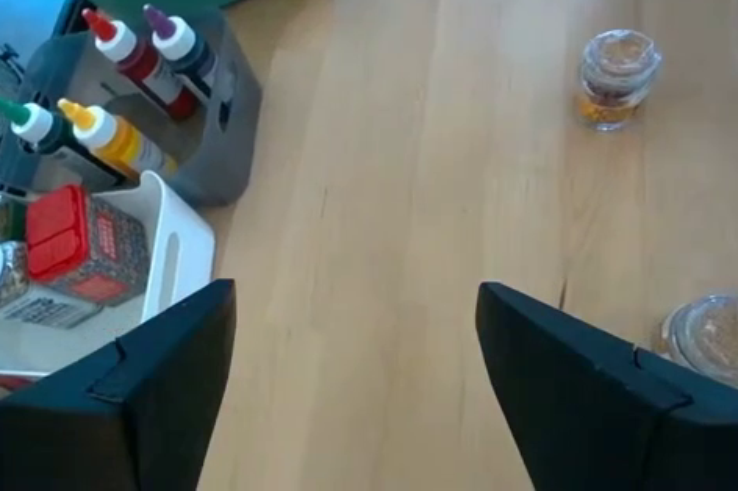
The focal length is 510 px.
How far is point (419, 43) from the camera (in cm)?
40.3
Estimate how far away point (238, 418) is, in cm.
34.7
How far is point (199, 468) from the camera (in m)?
0.085
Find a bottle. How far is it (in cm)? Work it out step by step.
Position in the image: (138, 61)
Edge pixels: (86, 9), (191, 114)
Size in the image = √((191 − 86)² + (114 − 9)²) = 148 px
True size ≈ 12.1 cm
Distance from the camera = focal length × true size / size in the image = 510 × 12.1 / 148 = 41.7 cm
